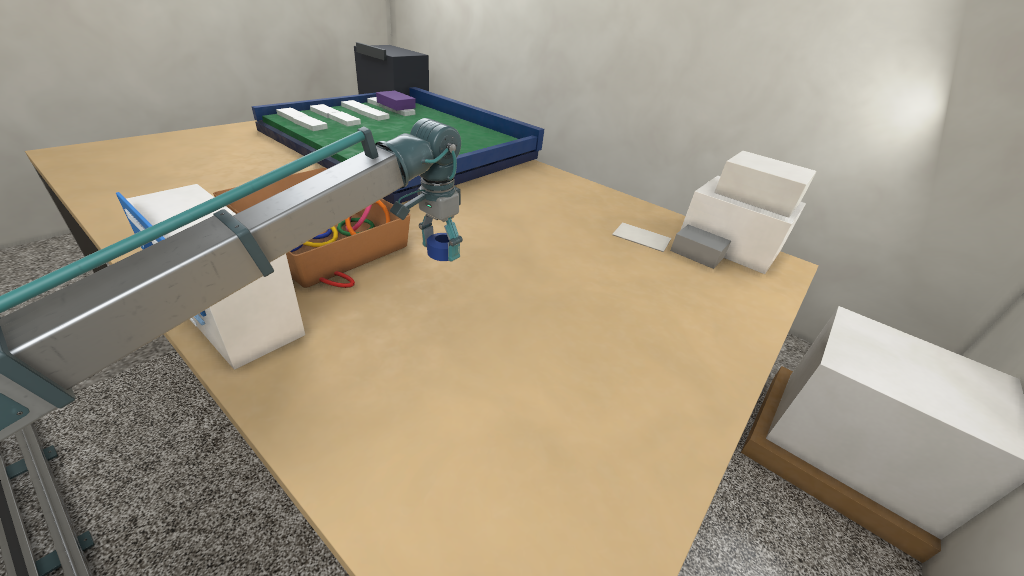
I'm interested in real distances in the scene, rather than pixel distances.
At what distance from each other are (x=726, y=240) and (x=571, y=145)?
1645mm

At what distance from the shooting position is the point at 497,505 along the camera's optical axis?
32.62 inches

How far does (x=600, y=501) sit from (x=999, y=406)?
1618mm

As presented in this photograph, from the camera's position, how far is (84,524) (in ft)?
4.55

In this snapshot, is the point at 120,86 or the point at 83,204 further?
the point at 120,86

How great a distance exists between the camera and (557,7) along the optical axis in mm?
2717

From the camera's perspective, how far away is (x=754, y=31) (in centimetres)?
213.1

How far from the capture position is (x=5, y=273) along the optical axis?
91.73 inches

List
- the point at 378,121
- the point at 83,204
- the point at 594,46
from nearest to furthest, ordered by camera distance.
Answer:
the point at 83,204, the point at 378,121, the point at 594,46

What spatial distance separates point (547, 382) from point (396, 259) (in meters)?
0.72

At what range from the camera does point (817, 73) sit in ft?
6.70

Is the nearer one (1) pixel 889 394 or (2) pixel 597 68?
(1) pixel 889 394

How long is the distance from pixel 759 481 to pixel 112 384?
2753 millimetres

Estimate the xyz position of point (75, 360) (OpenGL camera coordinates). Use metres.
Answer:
(-0.490, -0.081, -0.480)

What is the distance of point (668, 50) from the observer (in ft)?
7.91

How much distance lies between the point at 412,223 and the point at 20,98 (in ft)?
8.03

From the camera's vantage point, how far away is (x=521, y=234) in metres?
1.73

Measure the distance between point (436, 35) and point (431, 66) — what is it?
24.3cm

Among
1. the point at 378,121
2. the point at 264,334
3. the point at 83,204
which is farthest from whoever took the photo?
the point at 378,121

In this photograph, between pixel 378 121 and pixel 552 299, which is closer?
pixel 552 299

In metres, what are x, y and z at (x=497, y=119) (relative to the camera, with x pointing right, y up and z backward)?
(-0.086, 0.996, -2.528)

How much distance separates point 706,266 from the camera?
1.67 meters

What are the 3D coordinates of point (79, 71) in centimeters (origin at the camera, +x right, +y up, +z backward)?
(-245.3, 122.8, -242.6)
